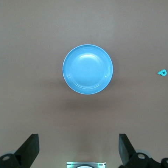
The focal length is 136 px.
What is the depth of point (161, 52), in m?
0.543
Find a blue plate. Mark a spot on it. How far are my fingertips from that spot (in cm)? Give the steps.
Where the fingertips would meet: at (79, 136), depth ≈ 16.4 cm
Blue plate: at (87, 69), depth ≈ 55.0 cm
Forward = object depth - fingertip depth = 55.0 - 16.4 = 38.6 cm
Right of the fingertips ≈ 0.9 cm
Down from the fingertips ≈ -12.7 cm
Straight-line distance = √(forward² + right² + down²) = √(38.6² + 0.9² + (-12.7)²) = 40.6 cm
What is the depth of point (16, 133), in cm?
62.3
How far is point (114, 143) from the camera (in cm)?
64.2
